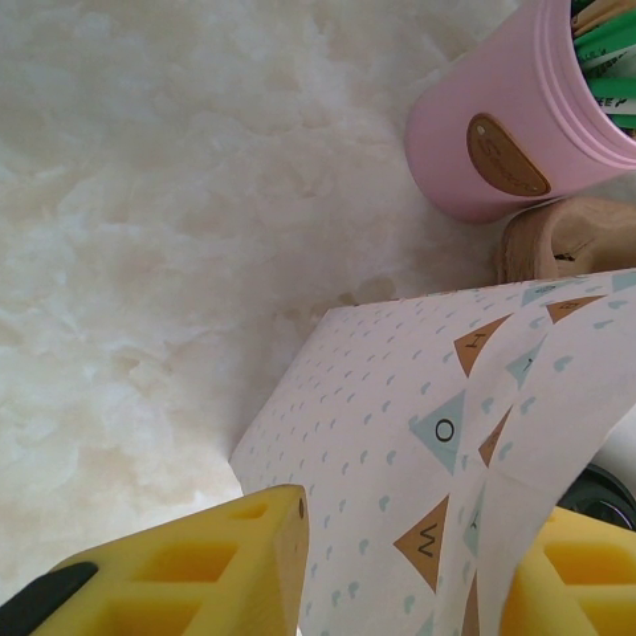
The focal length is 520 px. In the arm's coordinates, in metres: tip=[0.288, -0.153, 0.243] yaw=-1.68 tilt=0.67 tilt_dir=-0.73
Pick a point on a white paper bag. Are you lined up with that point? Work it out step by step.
White paper bag: pixel (370, 437)
Going straight down, the gripper lands at: (223, 406)
Offset right in the image ≈ 0.023 m
Offset up in the image ≈ 0.004 m
Image right, in the arm's axes = (cos(yaw), sin(yaw)) = (cos(-1.68), sin(-1.68)) = (-0.109, -0.994)
Image up, in the arm's axes = (-sin(yaw), cos(yaw)) = (0.994, -0.109)
Move = offset right · image right + offset up · image up = 0.023 · (-0.109, -0.994) + 0.004 · (0.994, -0.109) = (0.001, -0.023) m
Target = tip + move = (0.288, -0.153) + (0.001, -0.023) = (0.289, -0.176) m
Distance to move = √(0.001² + (-0.023)²) = 0.023 m
Lined up (within 0.02 m)? 0.023 ≥ 0.02, so no
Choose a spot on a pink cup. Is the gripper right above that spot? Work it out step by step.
Pink cup: pixel (502, 133)
Going straight down, the gripper lands at: (223, 406)
Offset right in the image ≈ 0.120 m
Offset up in the image ≈ 0.145 m
Image right, in the arm's axes = (cos(yaw), sin(yaw)) = (cos(-1.68), sin(-1.68)) = (-0.109, -0.994)
Image up, in the arm's axes = (-sin(yaw), cos(yaw)) = (0.994, -0.109)
Move = offset right · image right + offset up · image up = 0.120 · (-0.109, -0.994) + 0.145 · (0.994, -0.109) = (0.131, -0.135) m
Target = tip + move = (0.288, -0.153) + (0.131, -0.135) = (0.419, -0.288) m
Distance to move = √(0.131² + (-0.135)²) = 0.188 m
Lined up (within 0.02 m)? 0.188 ≥ 0.02, so no
